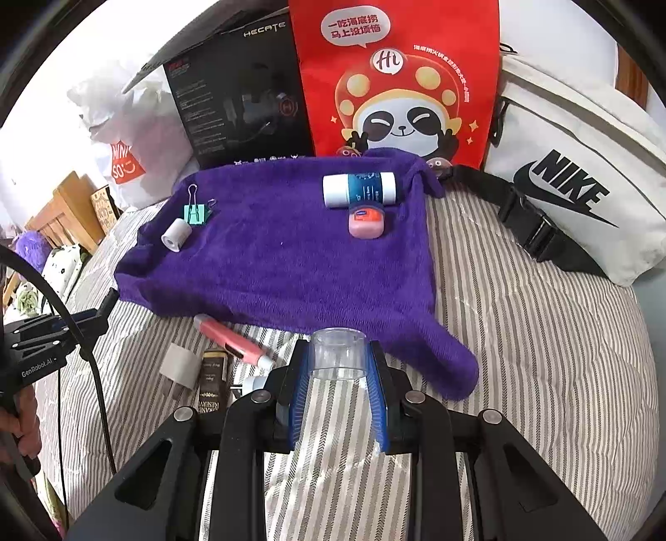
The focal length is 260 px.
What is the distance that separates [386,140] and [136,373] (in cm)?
38.2

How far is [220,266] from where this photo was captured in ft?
0.807

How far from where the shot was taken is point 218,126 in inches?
11.91

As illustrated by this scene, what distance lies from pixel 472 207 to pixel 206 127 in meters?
0.394

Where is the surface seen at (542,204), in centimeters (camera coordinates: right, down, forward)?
(24.2, -9.2, 22.1)

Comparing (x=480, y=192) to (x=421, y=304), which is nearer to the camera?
(x=421, y=304)

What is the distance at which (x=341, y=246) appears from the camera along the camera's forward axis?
9.52 inches

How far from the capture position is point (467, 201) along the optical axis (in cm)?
27.5

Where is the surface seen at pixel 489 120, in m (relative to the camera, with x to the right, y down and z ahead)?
(0.183, -0.196, 0.223)

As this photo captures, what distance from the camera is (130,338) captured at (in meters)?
0.210

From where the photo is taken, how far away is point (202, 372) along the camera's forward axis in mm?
175

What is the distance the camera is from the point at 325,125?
27.8cm

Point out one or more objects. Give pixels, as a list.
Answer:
- clear cup [339, 354]

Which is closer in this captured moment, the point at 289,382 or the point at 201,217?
the point at 289,382

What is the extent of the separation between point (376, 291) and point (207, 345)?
154 millimetres

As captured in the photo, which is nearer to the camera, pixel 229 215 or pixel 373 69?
pixel 373 69

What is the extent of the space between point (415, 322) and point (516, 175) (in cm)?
24.5

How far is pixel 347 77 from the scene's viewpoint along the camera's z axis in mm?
222
